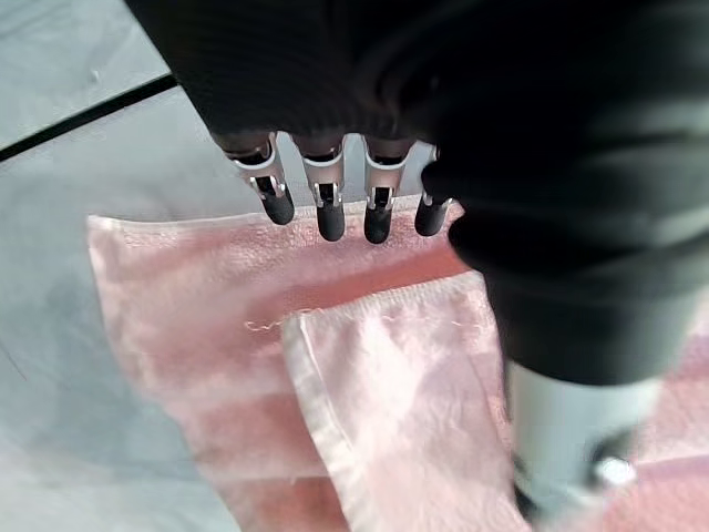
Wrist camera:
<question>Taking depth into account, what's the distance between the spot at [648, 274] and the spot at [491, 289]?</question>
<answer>3 centimetres</answer>
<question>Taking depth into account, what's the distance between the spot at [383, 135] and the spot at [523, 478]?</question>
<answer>10 centimetres</answer>
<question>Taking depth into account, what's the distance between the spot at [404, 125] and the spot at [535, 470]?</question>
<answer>10 centimetres</answer>
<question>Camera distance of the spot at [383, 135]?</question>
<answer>9 centimetres</answer>
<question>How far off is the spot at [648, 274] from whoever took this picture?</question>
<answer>6 centimetres</answer>
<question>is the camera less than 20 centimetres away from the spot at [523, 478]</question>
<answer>yes</answer>
